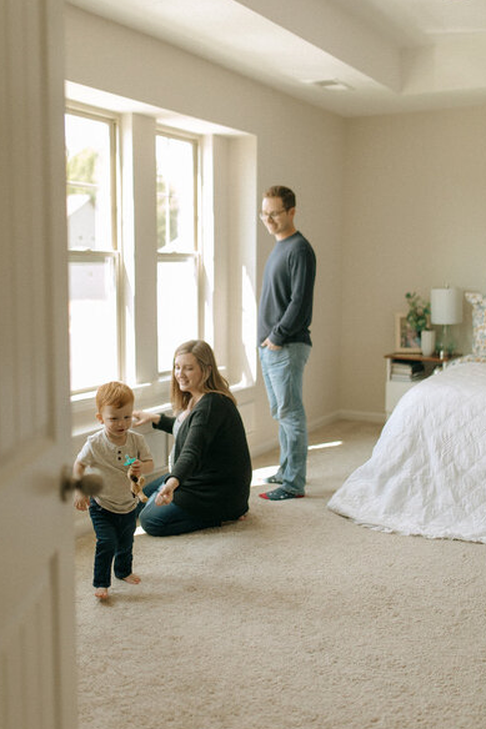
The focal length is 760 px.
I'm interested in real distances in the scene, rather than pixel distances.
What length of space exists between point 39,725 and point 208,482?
2.62 meters

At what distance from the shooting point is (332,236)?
634cm

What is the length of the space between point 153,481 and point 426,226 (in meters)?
3.34

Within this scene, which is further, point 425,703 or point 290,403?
point 290,403

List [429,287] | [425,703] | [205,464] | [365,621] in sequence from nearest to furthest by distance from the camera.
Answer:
[425,703]
[365,621]
[205,464]
[429,287]

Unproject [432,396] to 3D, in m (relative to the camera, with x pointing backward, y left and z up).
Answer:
(-4.00, -0.99, -0.17)

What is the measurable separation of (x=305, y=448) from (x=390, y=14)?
2.73 meters

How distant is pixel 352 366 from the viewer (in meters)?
6.63

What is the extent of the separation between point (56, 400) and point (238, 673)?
1.58 m

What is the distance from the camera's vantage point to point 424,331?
19.7ft

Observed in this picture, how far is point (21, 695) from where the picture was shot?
3.54 feet

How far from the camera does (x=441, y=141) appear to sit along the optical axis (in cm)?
605

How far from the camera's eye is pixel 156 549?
11.6 ft

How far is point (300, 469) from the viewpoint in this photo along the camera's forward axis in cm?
435

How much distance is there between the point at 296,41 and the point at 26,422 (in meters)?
3.58

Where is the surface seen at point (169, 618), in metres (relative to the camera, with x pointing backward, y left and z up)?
(-2.83, 0.27, -0.94)

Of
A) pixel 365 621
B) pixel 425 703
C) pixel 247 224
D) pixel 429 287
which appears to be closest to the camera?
pixel 425 703

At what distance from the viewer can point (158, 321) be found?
472 cm

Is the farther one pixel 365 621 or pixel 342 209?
pixel 342 209

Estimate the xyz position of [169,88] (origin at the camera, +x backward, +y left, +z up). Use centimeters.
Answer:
(-418, 40, 152)

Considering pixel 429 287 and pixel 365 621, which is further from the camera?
pixel 429 287

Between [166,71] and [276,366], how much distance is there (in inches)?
67.9

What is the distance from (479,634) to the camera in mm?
2712
